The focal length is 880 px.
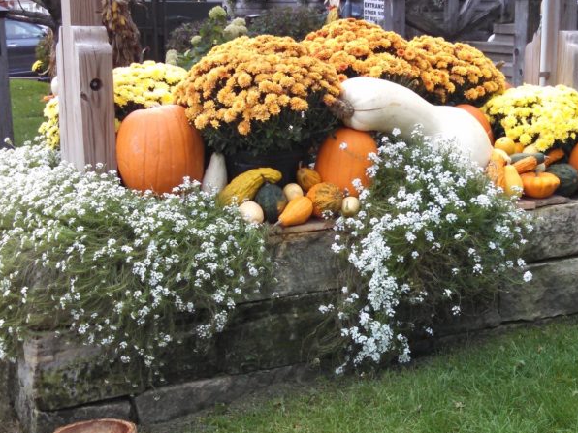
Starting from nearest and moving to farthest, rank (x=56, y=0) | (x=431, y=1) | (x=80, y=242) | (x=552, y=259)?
(x=80, y=242), (x=552, y=259), (x=56, y=0), (x=431, y=1)

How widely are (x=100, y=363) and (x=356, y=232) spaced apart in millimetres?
997

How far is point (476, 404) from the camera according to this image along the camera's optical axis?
2.96 m

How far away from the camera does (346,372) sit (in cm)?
335

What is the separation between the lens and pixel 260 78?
3351 millimetres

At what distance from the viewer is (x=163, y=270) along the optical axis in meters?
2.93

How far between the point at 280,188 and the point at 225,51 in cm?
61

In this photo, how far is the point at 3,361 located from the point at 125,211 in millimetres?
769

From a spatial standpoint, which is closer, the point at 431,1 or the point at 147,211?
the point at 147,211

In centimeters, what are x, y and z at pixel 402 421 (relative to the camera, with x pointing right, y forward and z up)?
(38, 290, -68)

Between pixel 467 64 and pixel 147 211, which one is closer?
pixel 147 211

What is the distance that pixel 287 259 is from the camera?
3.21 m

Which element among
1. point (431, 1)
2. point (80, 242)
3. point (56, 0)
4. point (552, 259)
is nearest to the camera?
point (80, 242)

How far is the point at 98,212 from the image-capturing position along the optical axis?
10.0 ft

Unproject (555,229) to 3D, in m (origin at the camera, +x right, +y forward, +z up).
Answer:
(1.13, 3.65, -0.05)

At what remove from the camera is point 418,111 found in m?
3.64

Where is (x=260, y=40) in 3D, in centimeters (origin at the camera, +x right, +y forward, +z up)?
(-12, 371, 74)

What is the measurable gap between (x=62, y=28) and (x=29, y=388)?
1.28m

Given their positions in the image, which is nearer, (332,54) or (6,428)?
(6,428)

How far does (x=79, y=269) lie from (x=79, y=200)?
317 mm

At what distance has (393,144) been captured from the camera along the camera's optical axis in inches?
140

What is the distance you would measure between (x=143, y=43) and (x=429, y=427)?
12.4m

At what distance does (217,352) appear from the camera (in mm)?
3162
